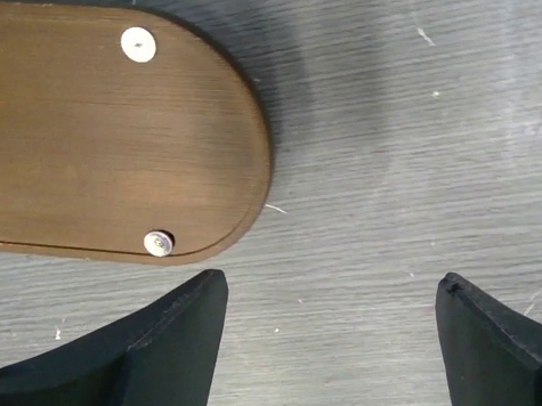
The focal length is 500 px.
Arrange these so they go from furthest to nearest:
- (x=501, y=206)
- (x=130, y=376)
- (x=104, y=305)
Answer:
(x=104, y=305)
(x=501, y=206)
(x=130, y=376)

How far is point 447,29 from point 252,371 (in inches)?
7.77

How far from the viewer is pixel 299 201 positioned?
220 millimetres

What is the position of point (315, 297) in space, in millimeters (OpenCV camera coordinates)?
(23, 46, 241)

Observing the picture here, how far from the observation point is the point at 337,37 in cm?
18.6

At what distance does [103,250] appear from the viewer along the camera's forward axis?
0.218 meters

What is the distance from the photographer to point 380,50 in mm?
185

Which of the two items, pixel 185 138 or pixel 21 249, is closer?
pixel 185 138

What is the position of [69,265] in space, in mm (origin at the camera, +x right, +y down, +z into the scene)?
(-100, 32, 261)

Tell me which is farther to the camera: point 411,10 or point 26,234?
point 26,234

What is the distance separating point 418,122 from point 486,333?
0.384 feet

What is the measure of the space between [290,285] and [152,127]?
10.1cm

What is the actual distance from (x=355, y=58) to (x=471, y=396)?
13.0 cm

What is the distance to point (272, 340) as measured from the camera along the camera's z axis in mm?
258

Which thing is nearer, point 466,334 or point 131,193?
point 466,334

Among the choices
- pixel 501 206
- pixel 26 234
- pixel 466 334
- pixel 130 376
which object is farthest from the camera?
pixel 26 234

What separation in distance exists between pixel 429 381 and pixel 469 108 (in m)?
0.148

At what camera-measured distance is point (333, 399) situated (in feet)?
0.884

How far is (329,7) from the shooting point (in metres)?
0.182

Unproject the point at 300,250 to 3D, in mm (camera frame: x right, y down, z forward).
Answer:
(15, 22, 230)

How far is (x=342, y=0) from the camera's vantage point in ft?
0.591

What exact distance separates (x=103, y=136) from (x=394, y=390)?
0.630 feet

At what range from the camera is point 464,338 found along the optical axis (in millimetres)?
109
